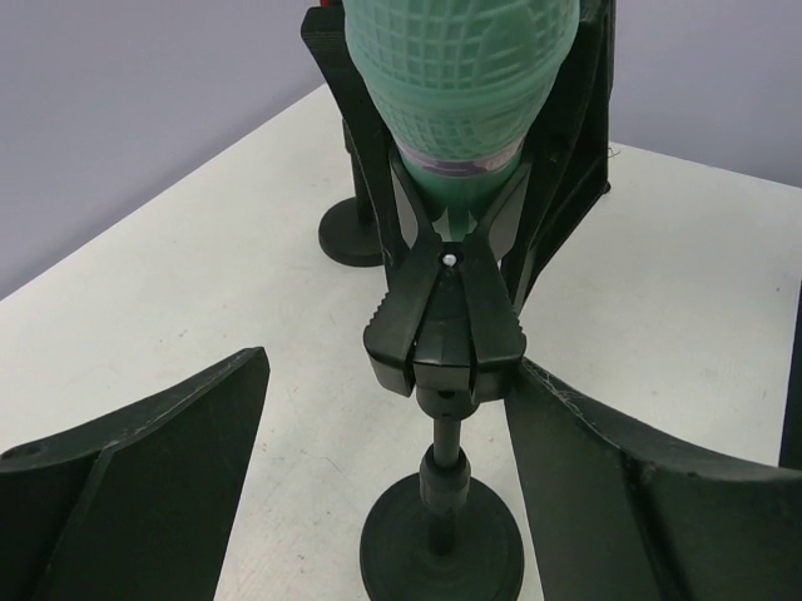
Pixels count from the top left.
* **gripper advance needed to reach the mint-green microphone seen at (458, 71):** 2cm.
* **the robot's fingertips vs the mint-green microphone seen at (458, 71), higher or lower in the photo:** Lower.
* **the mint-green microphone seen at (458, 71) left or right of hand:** Right.
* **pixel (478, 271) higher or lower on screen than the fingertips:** Higher.
